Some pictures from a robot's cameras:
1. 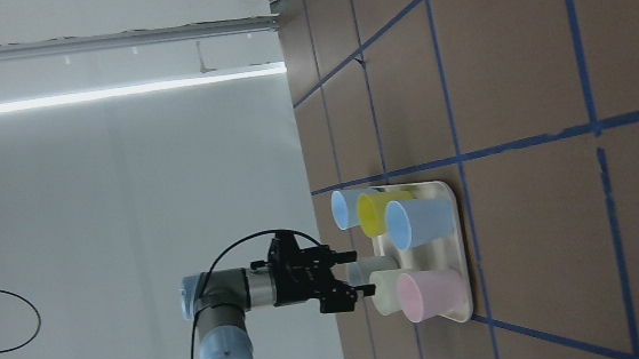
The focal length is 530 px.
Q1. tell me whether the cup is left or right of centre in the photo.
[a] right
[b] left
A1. [a]

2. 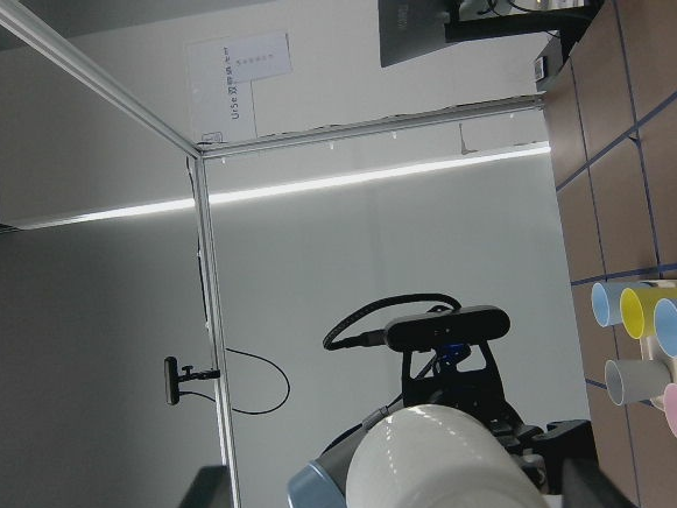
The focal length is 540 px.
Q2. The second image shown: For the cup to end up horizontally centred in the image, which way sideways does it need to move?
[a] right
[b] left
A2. [b]

